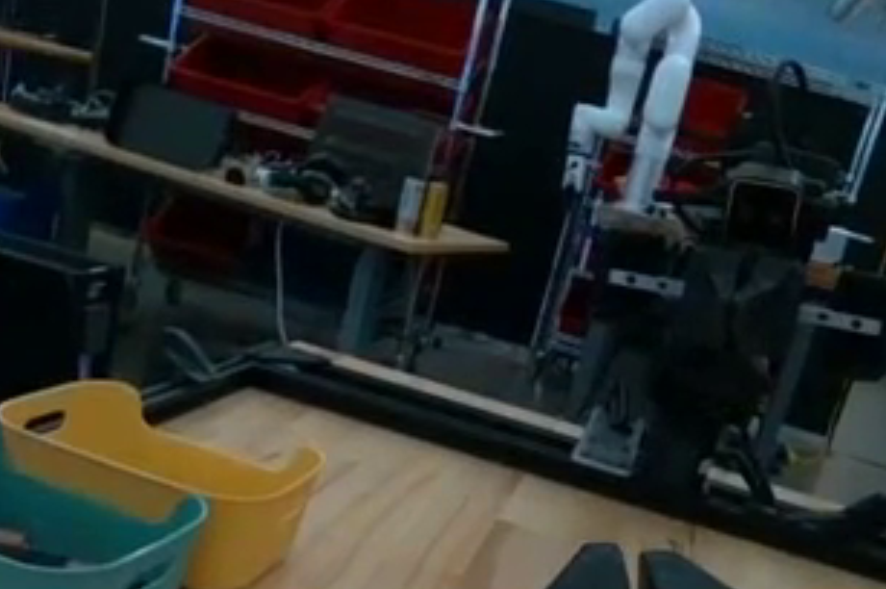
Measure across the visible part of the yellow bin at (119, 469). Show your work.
Real size ≈ 14.7 cm
Edges: (4, 434), (293, 535)
Size in pixels = sqrt((293 - 4)^2 + (535 - 434)^2) = 306 px
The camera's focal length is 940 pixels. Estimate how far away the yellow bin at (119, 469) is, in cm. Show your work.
Distance = focal length * real size / size in pixels = 940 * 14.7 / 306 = 45.2 cm
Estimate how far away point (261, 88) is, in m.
3.305
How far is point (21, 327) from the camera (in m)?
2.300
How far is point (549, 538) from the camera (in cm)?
65.6
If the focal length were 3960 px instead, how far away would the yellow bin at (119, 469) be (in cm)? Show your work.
Distance = focal length * real size / size in pixels = 3960 * 14.7 / 306 = 190.2 cm
